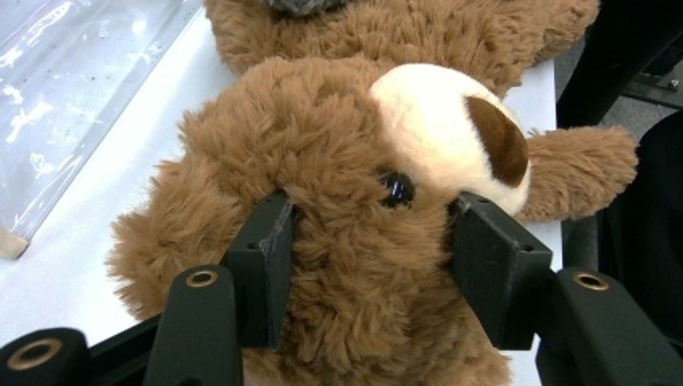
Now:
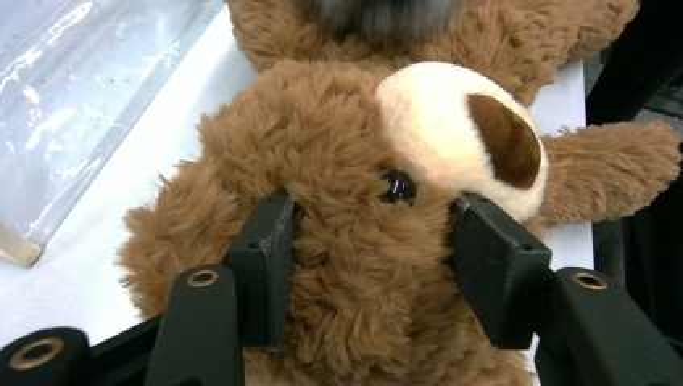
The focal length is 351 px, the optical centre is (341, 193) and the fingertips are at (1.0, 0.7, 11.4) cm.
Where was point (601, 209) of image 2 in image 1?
[564, 209]
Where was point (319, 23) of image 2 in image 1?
[295, 21]
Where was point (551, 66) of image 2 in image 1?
[520, 69]
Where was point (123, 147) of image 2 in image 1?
[104, 144]
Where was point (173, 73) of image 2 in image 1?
[153, 70]
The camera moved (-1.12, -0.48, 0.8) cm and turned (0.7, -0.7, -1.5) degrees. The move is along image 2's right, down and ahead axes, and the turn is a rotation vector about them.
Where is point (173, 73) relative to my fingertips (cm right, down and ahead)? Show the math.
Match in image 1: (153, 70)
Lens distortion: small
Corrected for the turn = (153, 70) rotated by (-0.7, 0.7, 1.5) degrees = (162, 71)
Shift in x = 162 - 173 = -11 px
Pixels from centre = 162 - 341 = -179 px
Depth = (focal length · move right - pixels from centre · move ahead) / shift = (351 · (-1.12) - (-179) · 0.8) / (-11) = (-393.12 - (-143.2)) / (-11) = -249.92 / (-11) = 22.7 cm
Right of the camera = (x - centre x) · depth / focal length = (173 - 341) · 22.7 / 351 = -10.9 cm
Down from the camera = (y - centre y) · depth / focal length = (73 - 193) · 22.7 / 351 = -7.8 cm
From the fingertips = (right, down, depth) - fingertips = (-10.9, -7.8, 22.7) - (1.0, 0.7, 11.4) = (-11.9, -8.5, 11.3) cm
Between the fingers? no
